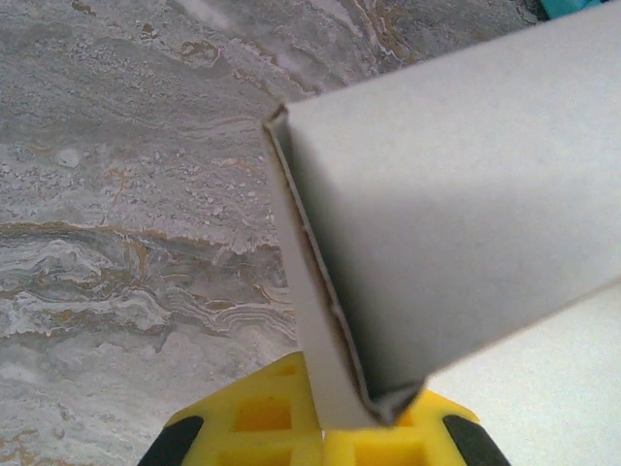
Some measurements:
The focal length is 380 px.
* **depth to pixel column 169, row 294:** 218 mm
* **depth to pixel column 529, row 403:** 156 mm
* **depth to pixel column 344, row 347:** 46 mm
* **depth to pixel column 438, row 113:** 61 mm
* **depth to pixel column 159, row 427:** 215 mm
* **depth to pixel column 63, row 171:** 202 mm
